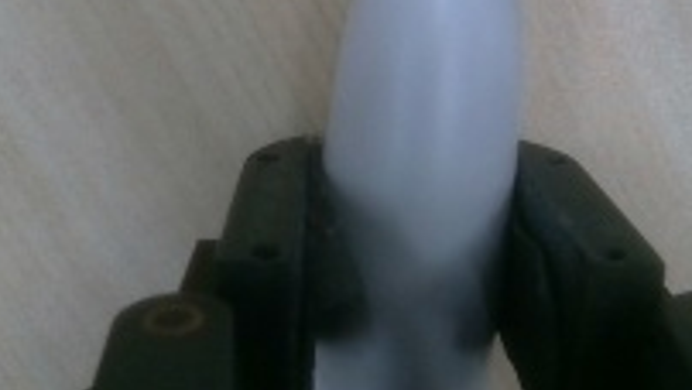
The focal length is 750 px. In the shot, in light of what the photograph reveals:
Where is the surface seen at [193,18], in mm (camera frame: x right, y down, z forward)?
(-21, -25, 103)

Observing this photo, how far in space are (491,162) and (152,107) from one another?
0.051 metres

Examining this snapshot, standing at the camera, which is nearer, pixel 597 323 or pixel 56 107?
pixel 597 323

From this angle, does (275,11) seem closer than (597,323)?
No

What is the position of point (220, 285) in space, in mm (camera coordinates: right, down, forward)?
(-12, 9, 71)

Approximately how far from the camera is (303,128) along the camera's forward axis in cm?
10.7

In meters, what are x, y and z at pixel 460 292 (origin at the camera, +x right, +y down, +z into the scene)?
(0.013, 0.011, 0.085)

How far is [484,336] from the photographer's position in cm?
8.9

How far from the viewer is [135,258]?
0.114 meters

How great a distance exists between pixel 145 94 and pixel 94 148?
0.011m

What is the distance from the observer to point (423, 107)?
78 mm

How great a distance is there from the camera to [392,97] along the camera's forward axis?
0.258 feet

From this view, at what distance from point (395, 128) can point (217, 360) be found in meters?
0.031

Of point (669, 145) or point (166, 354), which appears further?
point (669, 145)

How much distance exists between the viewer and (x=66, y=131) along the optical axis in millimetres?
108

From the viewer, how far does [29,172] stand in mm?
109

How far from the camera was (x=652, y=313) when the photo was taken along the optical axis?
0.236 ft

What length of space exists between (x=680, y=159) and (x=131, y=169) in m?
0.081

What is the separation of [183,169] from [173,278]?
18 mm

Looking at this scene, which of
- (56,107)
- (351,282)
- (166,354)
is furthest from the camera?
(56,107)

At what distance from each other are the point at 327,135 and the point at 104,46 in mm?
38

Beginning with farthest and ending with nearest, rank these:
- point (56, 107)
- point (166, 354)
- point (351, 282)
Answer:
1. point (56, 107)
2. point (351, 282)
3. point (166, 354)

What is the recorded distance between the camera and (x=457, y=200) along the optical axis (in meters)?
0.081
